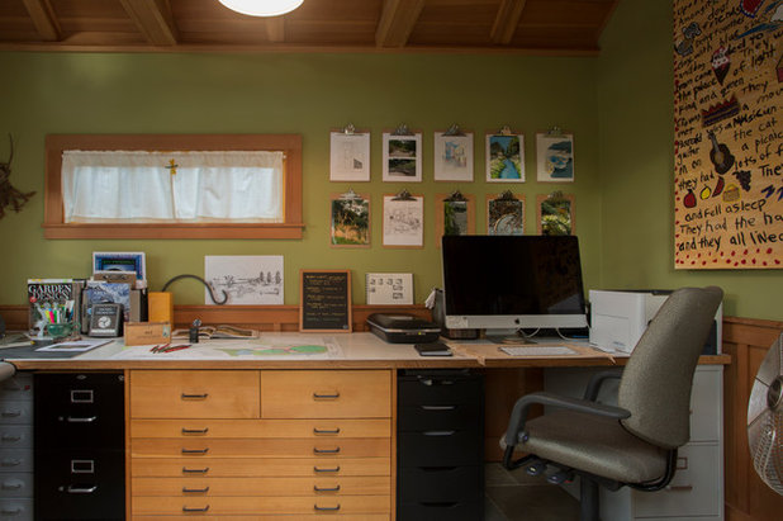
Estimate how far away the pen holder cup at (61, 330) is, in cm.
237.9
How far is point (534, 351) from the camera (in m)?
2.09
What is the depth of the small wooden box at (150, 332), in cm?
227.3
